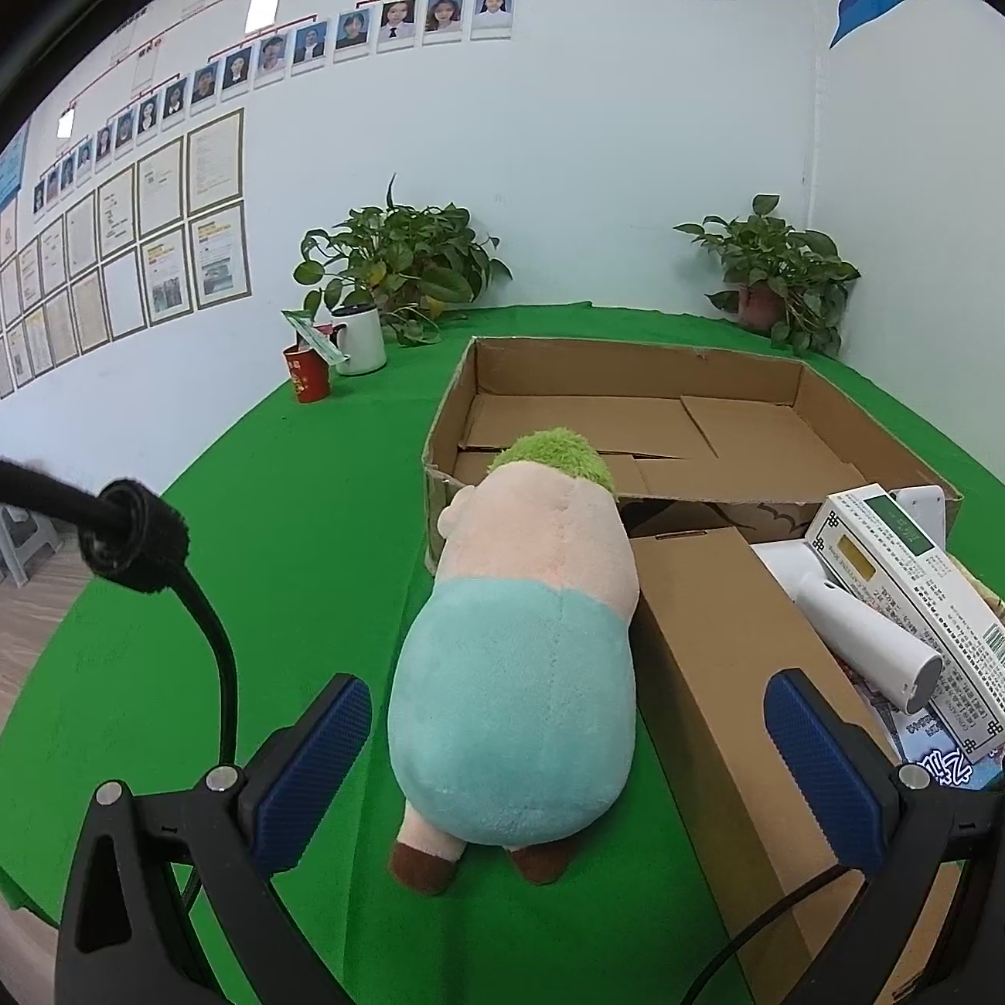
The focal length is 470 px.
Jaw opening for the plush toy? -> 8.9 centimetres
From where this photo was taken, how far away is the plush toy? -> 15.2 centimetres
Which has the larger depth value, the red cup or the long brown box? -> The red cup
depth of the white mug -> 69.9 centimetres
